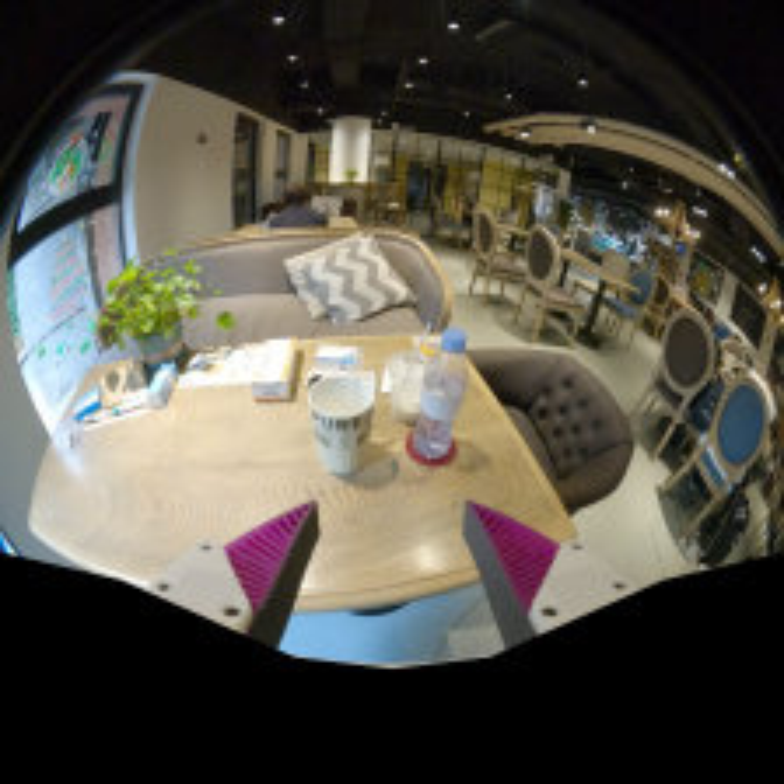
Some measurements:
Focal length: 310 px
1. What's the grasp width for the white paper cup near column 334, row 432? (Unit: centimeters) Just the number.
7.4
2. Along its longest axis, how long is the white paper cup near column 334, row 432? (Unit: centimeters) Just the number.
14.6
